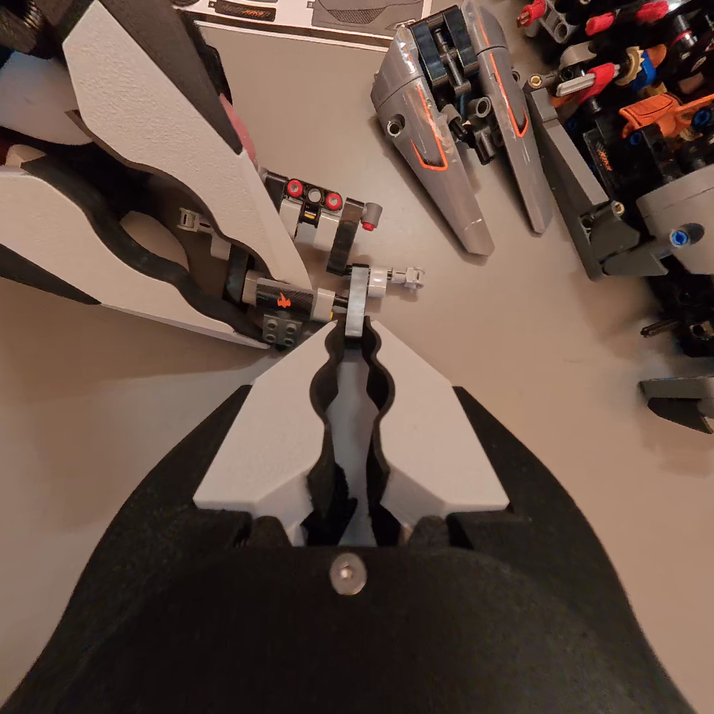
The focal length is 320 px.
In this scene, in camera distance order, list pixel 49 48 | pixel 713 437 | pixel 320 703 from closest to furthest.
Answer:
1. pixel 320 703
2. pixel 49 48
3. pixel 713 437

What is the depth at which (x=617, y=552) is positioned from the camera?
149 mm

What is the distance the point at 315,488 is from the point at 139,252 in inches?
4.09

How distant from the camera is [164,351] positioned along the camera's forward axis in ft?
0.50

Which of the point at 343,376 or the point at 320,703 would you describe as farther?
the point at 343,376

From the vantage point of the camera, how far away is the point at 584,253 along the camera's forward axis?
156 millimetres

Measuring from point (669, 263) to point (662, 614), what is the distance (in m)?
0.16

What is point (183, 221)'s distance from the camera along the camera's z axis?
0.430 feet

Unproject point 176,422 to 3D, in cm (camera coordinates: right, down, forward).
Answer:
(-8.7, 3.1, 15.1)

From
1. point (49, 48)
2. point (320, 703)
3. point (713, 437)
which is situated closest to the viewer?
point (320, 703)

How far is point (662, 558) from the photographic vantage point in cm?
15.0

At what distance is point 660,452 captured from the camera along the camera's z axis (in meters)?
0.15

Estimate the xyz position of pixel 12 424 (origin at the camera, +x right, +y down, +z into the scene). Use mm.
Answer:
(-165, 32, 150)

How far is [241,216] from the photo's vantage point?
4.24 inches

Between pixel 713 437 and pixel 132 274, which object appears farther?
pixel 713 437

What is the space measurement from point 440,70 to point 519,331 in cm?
12.5

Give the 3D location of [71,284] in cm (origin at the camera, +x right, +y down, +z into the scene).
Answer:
(-9.3, -2.4, 10.2)

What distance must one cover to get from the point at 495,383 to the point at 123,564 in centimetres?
14.8

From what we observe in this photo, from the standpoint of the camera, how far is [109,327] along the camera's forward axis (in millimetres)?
154

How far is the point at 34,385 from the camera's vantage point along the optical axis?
15.1cm

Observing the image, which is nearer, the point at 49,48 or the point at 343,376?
the point at 49,48

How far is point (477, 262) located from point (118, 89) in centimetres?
14.6

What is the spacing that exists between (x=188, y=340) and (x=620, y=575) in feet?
0.76
